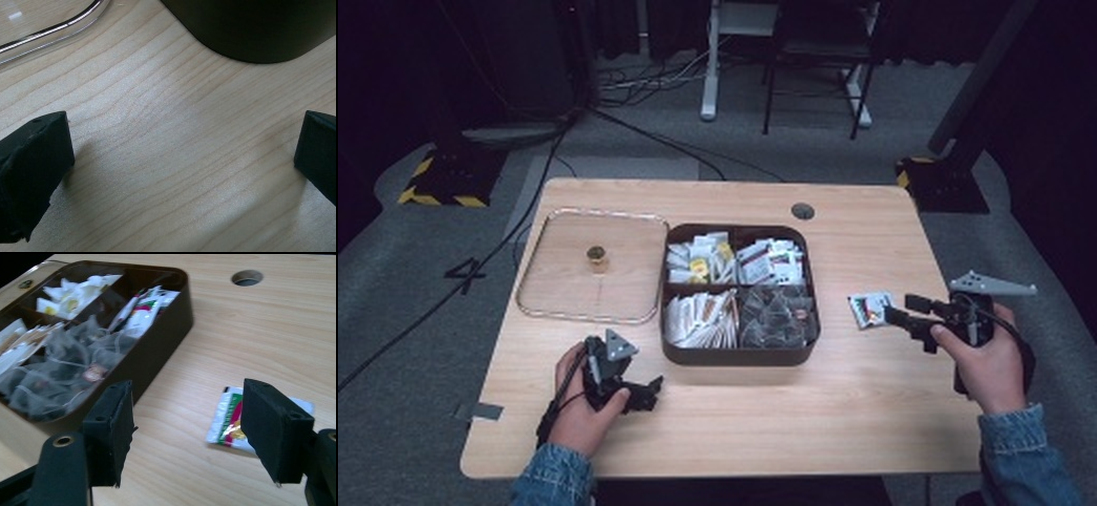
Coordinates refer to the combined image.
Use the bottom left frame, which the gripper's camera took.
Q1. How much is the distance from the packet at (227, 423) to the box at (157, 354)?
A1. About 10.9 cm, straight-line.

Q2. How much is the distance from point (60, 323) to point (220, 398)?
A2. About 22.3 cm, straight-line.

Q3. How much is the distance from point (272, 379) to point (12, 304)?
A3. About 38.0 cm, straight-line.

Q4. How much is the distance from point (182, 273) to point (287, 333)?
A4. About 15.5 cm, straight-line.

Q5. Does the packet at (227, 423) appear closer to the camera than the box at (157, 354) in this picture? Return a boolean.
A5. True

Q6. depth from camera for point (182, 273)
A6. 30.2 cm.

